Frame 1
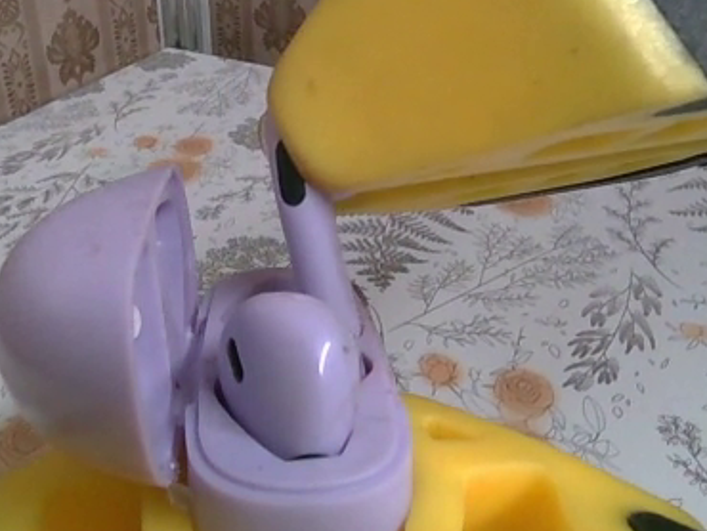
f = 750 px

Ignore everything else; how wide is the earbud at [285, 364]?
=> 0.013 m
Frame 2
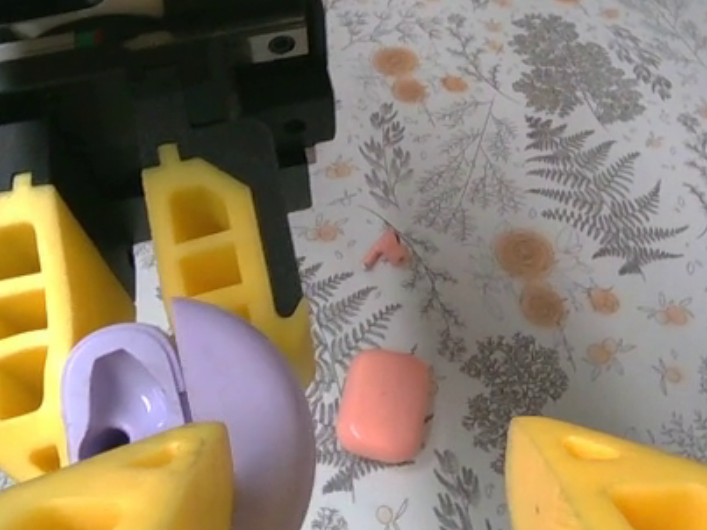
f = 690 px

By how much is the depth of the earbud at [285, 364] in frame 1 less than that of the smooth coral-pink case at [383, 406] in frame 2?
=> 0.291 m
